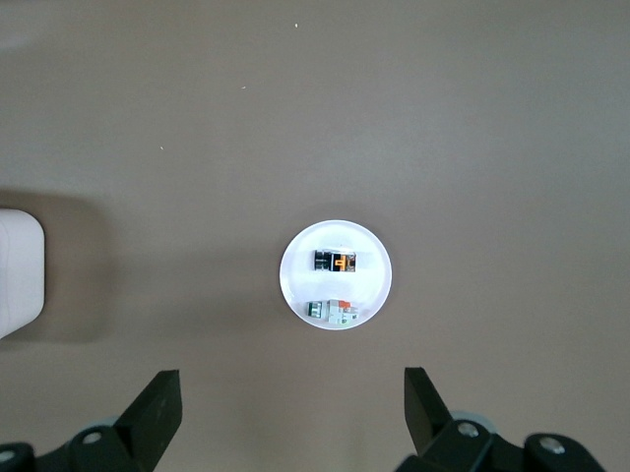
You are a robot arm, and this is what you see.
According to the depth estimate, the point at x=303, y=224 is 63.9 centimeters from the camera.
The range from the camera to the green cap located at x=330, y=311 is 63.0 centimeters.
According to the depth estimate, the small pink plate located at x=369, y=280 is 64.3 centimeters from the camera.
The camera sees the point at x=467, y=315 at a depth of 65.3 centimeters.
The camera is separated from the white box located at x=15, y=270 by 55.2 centimeters.
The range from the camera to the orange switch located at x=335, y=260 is 61.8 centimeters.
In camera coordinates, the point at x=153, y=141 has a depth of 62.7 centimeters.
